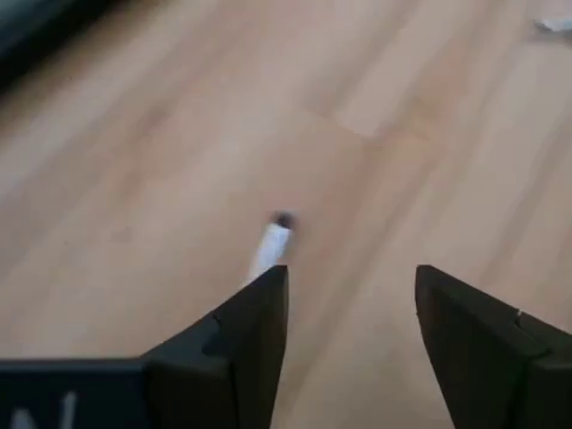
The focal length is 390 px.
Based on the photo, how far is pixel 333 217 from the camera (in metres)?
0.147

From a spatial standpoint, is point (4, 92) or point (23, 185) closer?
point (23, 185)

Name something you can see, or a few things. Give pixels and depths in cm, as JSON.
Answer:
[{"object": "white-tipped stick", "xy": [272, 243], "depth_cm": 14.4}]

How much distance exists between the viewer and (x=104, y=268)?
14.4cm

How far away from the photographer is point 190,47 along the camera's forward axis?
0.192 meters

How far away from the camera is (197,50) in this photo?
0.191 m

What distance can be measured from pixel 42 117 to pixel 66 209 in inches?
2.00

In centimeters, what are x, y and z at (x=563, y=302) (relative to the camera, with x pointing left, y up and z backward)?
(-9.7, -3.1, -12.6)

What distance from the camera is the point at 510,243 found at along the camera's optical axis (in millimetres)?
136

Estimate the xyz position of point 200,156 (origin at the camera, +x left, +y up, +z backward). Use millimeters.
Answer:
(35, 24, -163)

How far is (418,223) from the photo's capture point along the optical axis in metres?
0.143

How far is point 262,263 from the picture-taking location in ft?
0.461

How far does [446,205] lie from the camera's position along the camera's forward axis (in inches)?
5.72

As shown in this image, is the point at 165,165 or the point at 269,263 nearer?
the point at 269,263

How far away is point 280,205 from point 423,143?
0.217ft

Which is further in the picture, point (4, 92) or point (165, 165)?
point (4, 92)

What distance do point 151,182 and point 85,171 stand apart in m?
0.029

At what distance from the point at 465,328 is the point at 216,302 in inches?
3.41
